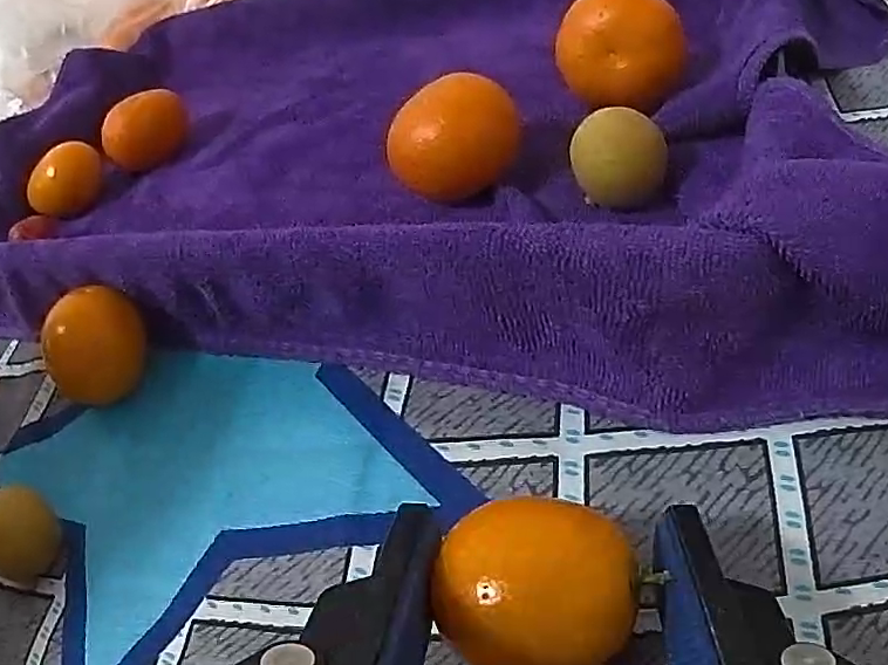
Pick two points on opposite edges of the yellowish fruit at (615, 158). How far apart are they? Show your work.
Physical span: about 2.6 cm
Opposite edges: (571, 158), (668, 158)
Apparent span = 668 - 571 = 97 px
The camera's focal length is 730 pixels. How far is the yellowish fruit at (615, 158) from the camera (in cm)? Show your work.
Depth = focal length * physical span / apparent span = 730 * 2.6 / 97 = 19.6 cm
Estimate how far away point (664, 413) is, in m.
0.15
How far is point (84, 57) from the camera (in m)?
0.30
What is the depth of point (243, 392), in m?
0.18
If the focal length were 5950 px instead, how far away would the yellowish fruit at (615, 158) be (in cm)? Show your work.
Depth = focal length * physical span / apparent span = 5950 * 2.6 / 97 = 159.5 cm
